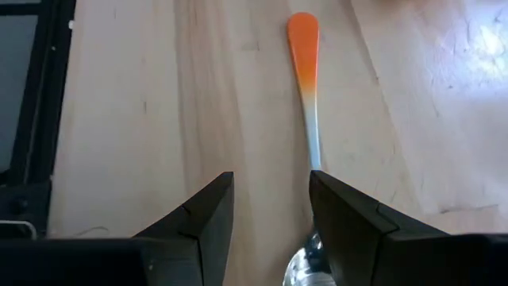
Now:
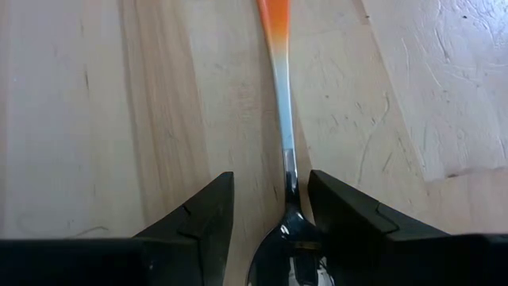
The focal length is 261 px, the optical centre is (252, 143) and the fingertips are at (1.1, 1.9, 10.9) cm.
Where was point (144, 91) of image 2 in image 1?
[195, 117]
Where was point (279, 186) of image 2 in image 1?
[307, 210]
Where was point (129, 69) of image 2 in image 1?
[183, 98]
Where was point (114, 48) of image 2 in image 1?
[172, 80]
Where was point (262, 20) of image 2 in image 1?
[294, 69]
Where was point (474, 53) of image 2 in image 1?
[458, 116]
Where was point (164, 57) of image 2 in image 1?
[214, 91]
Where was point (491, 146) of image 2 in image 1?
[474, 189]
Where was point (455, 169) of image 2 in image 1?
[446, 206]
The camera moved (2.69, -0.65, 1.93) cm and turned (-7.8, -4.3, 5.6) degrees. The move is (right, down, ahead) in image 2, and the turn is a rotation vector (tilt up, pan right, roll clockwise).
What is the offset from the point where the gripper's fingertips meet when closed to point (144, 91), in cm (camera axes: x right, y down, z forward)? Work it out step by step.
In image 1: (195, 117)
Lens distortion: small
With the camera's turn undone = (195, 117) rotated by (7.8, 4.3, -5.6) degrees = (210, 86)
Parallax in x = 210 − 144 = 66 px
Pixels from centre = 210 − 252 = -42 px
Depth = (focal length × move right − pixels from centre × move ahead) ÷ parallax = (261 × 2.69 − (-42) × 1.93) ÷ 66 = (702.09 − (-81.06)) ÷ 66 = 783.15 ÷ 66 = 11.9 cm
Right of the camera = (x − centre x) × depth ÷ focal length = (144 − 252) × 11.9 ÷ 261 = -4.9 cm
Down from the camera = (y − centre y) × depth ÷ focal length = (91 − 143) × 11.9 ÷ 261 = -2.4 cm
Offset = (right, down, depth) − fingertips = (-4.9, -2.4, 11.9) − (1.1, 1.9, 10.9) = (-6.0, -4.3, 1.0) cm
Between the fingers? no
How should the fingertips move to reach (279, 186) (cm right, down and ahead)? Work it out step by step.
In image 1: (307, 210)
Lens distortion: small
With the camera's turn undone = (307, 210) rotated by (7.8, 4.3, -5.6) degrees = (331, 168)
Parallax in x = 331 − 279 = 52 px
Pixels from centre = 331 − 252 = 79 px
Depth = (focal length × move right − pixels from centre × move ahead) ÷ parallax = (261 × 2.69 − 79 × 1.93) ÷ 52 = (702.09 − 152.47) ÷ 52 = 549.62 ÷ 52 = 10.6 cm
Right of the camera = (x − centre x) × depth ÷ focal length = (279 − 252) × 10.6 ÷ 261 = 1.1 cm
Down from the camera = (y − centre y) × depth ÷ focal length = (186 − 143) × 10.6 ÷ 261 = 1.7 cm
Offset = (right, down, depth) − fingertips = (1.1, 1.7, 10.6) − (1.1, 1.9, 10.9) = (0.0, -0.2, -0.3) cm
Between the fingers? yes
